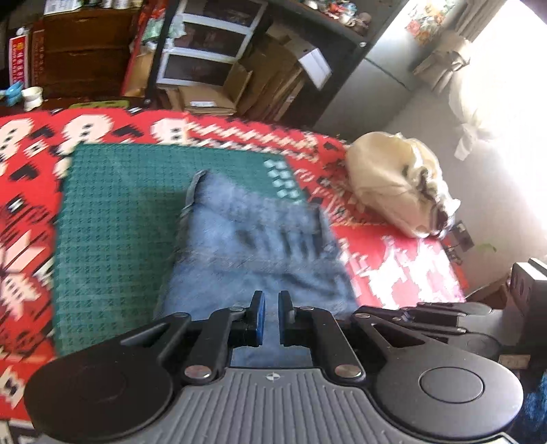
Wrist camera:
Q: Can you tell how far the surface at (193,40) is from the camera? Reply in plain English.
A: The surface at (193,40) lies at roughly 104.9cm from the camera.
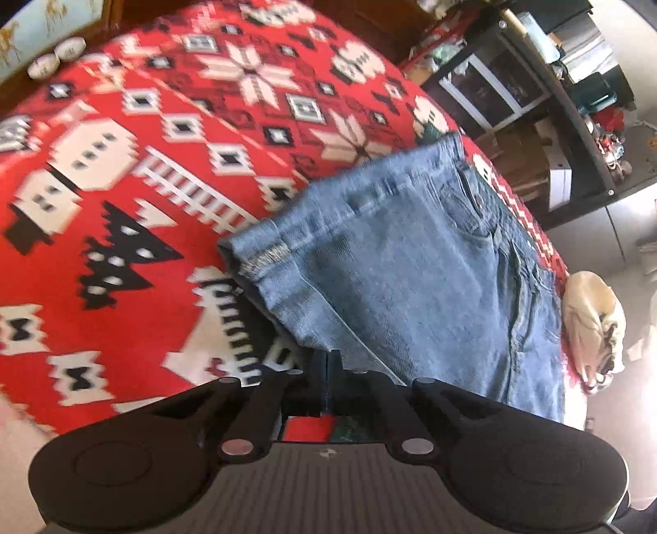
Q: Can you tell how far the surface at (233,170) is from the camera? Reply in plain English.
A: The surface at (233,170) lies at roughly 19.4cm from the camera.
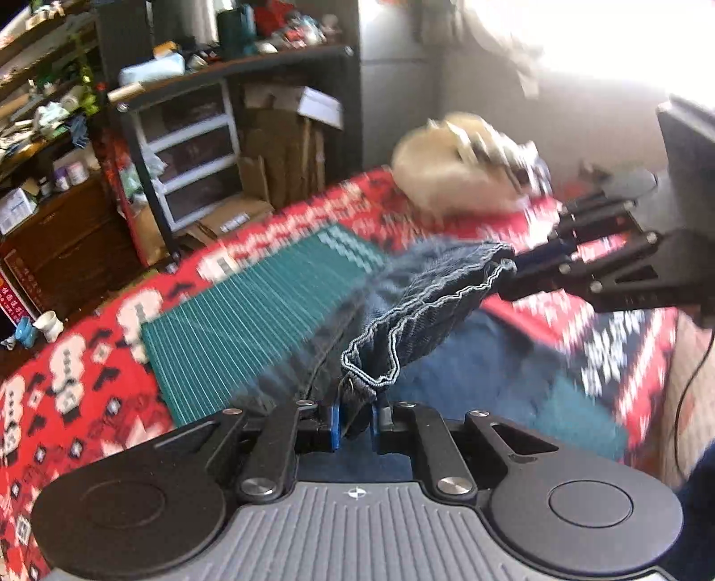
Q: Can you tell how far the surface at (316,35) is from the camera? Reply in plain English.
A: The surface at (316,35) lies at roughly 101.8cm from the camera.
